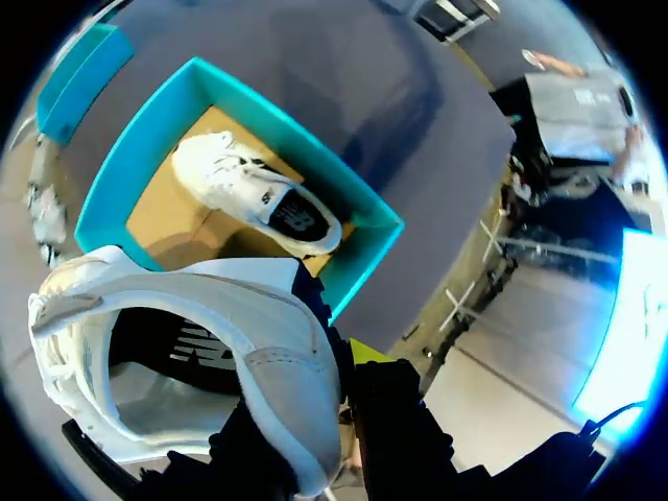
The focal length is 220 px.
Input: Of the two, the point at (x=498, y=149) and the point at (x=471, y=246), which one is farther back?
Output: The point at (x=471, y=246)
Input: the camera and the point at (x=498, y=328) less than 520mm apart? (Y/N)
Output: N
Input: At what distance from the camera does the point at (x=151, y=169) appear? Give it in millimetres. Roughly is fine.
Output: ~266mm
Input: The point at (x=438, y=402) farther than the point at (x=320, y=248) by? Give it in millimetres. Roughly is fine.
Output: ~995mm
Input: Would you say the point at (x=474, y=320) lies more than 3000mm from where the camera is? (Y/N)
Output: N
